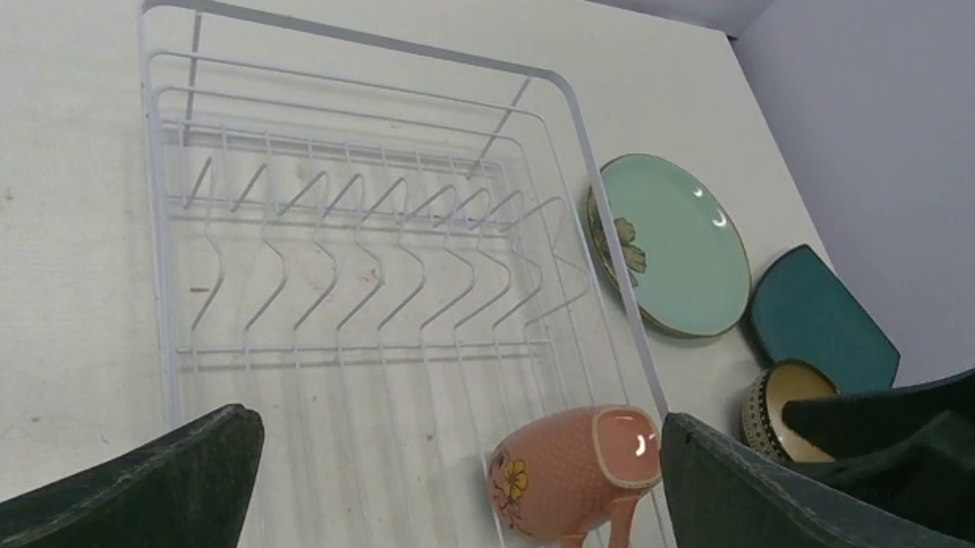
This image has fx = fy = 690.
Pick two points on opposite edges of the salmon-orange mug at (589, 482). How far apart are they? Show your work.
Real span ~ 10.9 cm
Opposite edges: (532, 539), (652, 421)
Span in the image = sqrt((652 - 532)**2 + (539 - 421)**2) = 168 px
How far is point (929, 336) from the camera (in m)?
0.772
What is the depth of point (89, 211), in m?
0.440
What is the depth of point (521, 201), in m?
0.618
